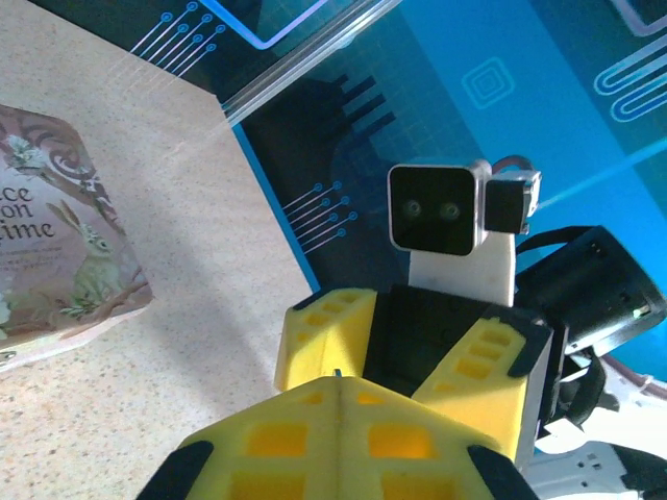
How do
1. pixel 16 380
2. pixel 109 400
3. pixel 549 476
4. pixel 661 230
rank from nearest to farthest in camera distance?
1. pixel 16 380
2. pixel 109 400
3. pixel 549 476
4. pixel 661 230

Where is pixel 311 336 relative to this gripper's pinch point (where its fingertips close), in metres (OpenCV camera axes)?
(-0.009, -0.003, 0.054)

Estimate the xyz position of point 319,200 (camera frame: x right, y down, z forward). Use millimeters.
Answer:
(-30, -105, 876)

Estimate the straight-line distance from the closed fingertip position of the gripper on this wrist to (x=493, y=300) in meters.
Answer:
0.114

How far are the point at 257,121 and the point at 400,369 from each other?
32.96 inches

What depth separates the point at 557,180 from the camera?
2.339 ft

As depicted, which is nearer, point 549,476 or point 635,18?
point 549,476

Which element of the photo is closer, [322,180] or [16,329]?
[16,329]

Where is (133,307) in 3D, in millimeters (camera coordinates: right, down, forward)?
(-154, 45, 311)

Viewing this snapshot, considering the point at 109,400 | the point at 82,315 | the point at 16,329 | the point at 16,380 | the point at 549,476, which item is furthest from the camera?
the point at 549,476

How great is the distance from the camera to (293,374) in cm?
13.7

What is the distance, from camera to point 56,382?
0.319 metres

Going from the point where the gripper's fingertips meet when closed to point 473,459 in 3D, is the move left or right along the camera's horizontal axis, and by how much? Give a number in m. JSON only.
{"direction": "right", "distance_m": 0.019}

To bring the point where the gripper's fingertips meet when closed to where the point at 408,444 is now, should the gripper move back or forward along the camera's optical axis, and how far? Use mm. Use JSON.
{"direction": "back", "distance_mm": 21}

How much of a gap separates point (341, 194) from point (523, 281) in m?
0.639

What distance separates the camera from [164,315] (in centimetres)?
44.9

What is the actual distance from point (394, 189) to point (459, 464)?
0.481 ft

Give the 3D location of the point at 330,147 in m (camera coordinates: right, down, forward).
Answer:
(-0.005, -0.217, 0.865)

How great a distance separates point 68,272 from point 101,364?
12.0 centimetres

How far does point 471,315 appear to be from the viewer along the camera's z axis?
0.178 meters

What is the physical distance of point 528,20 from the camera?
0.719 metres

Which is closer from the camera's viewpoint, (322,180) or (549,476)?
(549,476)

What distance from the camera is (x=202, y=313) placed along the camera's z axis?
19.92 inches

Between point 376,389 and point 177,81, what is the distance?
80.6 centimetres

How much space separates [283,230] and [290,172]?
13.7cm

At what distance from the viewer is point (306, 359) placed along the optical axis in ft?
0.468

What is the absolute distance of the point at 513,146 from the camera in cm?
73.6
